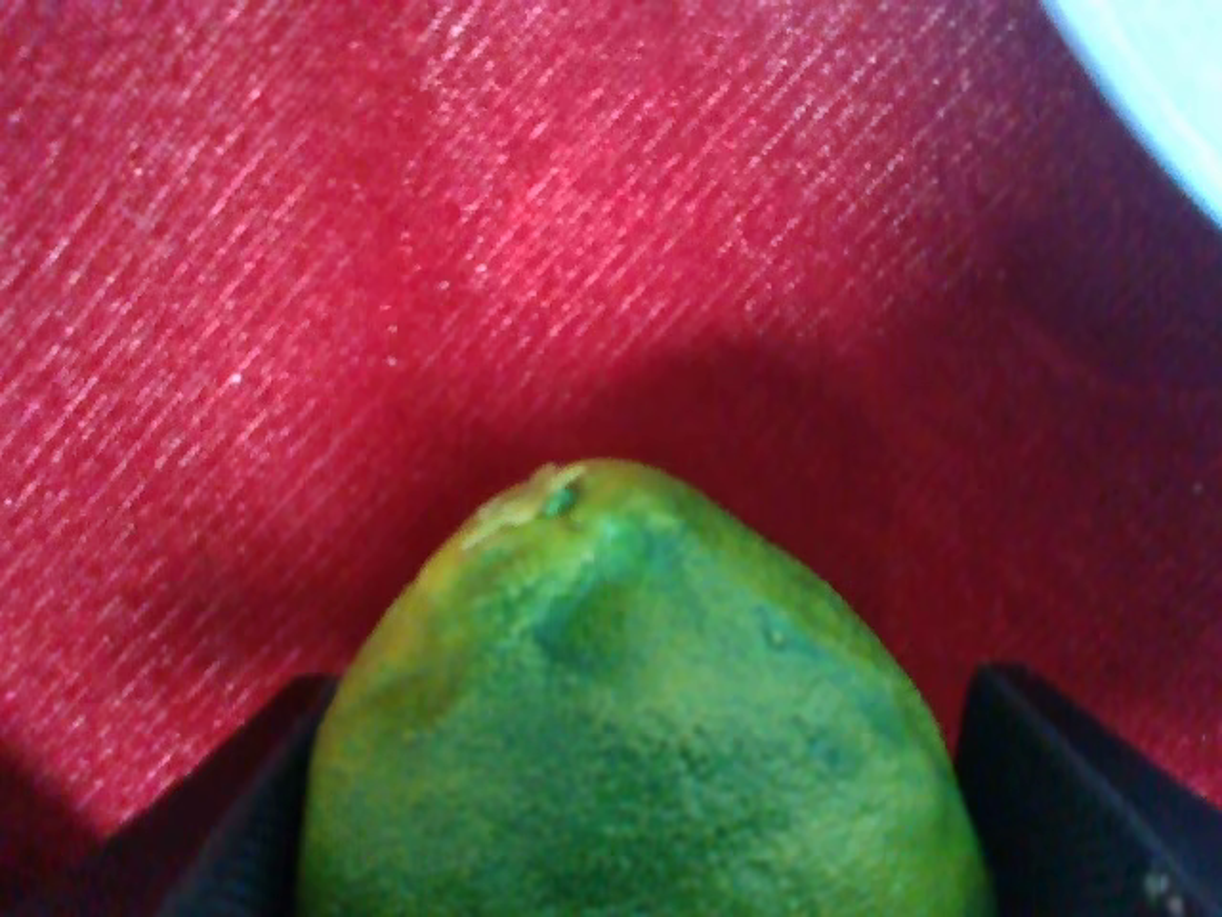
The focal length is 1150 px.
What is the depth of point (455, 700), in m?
0.08
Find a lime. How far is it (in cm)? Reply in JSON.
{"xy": [640, 707], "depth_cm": 8.2}
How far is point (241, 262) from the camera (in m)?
0.12
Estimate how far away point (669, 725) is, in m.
0.08
